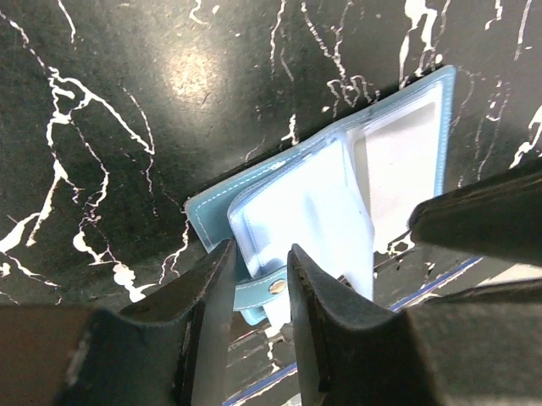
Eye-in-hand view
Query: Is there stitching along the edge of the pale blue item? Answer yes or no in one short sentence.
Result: Yes, there is stitching along its edge.
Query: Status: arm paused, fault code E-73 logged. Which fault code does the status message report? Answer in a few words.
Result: Fault code E-73
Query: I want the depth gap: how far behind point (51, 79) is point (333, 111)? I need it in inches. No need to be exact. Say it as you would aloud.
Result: Two inches
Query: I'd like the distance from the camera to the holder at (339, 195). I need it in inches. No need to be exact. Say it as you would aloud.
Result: Seven inches
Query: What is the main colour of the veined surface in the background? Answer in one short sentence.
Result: The surface is mainly black.
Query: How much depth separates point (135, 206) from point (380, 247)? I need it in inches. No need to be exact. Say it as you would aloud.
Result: Four inches
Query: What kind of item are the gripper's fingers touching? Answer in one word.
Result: Wallet
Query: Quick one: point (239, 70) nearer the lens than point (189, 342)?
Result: No
